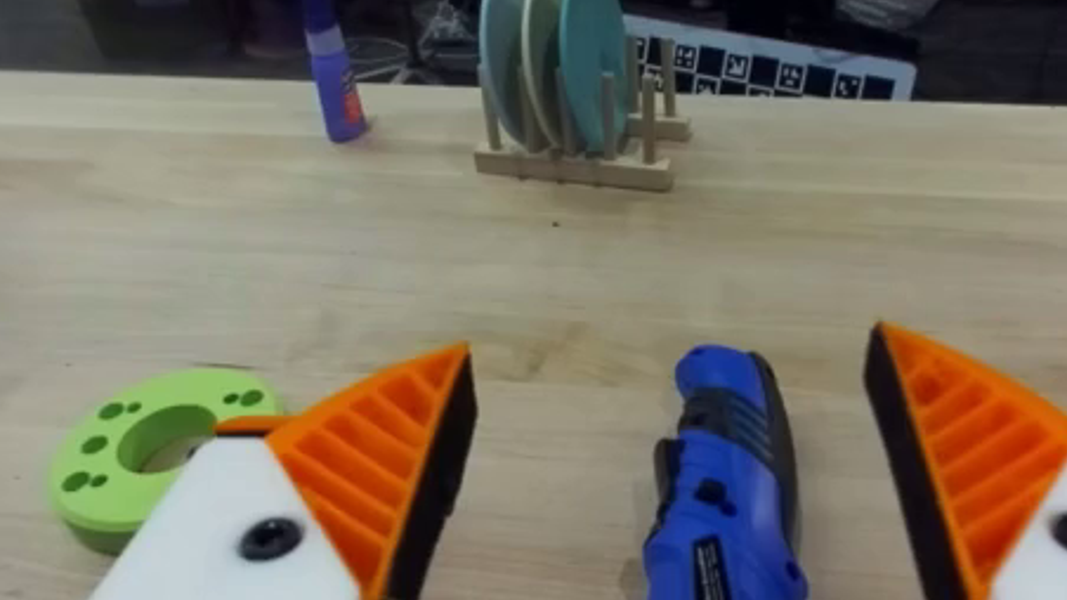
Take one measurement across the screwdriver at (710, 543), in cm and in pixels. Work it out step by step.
Physical size ≈ 5.5 cm
Endpoints: (644, 550), (797, 535)
Size in the image = √((797 − 644)² + (550 − 535)²) = 154 px
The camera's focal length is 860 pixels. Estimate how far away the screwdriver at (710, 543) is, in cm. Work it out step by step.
Distance from the camera = focal length × physical size ÷ size in the image = 860 × 5.5 ÷ 154 = 30.7 cm
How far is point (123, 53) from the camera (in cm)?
310.7
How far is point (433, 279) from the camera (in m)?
0.475
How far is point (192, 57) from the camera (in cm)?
305.5
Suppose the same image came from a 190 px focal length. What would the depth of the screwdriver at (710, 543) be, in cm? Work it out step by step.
Distance from the camera = focal length × physical size ÷ size in the image = 190 × 5.5 ÷ 154 = 6.8 cm
